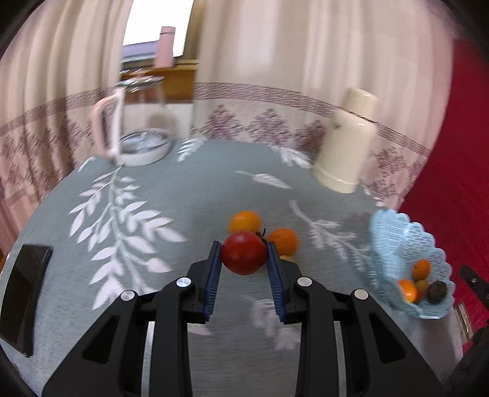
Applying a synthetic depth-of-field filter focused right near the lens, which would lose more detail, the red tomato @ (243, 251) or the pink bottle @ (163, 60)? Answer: the pink bottle
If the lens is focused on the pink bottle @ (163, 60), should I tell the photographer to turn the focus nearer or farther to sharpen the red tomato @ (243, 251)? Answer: nearer
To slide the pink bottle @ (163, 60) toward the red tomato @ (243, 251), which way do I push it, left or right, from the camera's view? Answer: right
